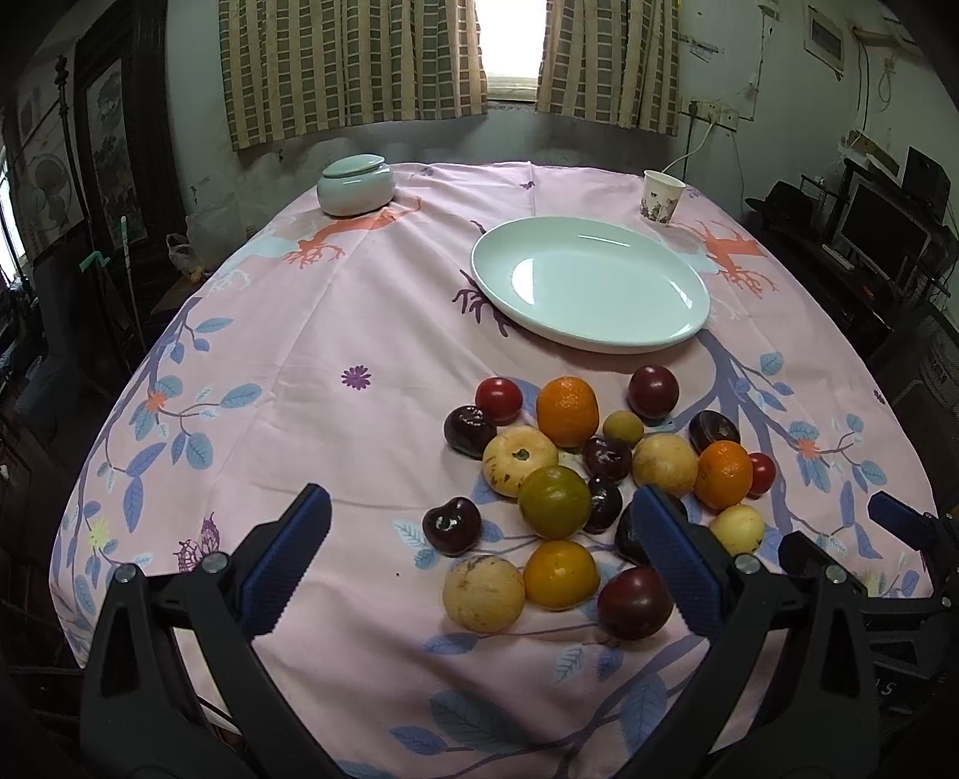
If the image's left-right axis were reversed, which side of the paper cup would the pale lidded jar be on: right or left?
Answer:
right
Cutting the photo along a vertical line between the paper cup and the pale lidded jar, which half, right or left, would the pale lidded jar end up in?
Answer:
left
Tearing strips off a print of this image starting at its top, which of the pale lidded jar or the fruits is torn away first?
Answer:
the pale lidded jar
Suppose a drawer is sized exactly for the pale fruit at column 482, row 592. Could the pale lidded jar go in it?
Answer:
no
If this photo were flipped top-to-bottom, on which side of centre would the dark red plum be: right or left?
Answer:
right
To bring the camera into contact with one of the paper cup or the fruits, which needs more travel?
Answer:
the paper cup
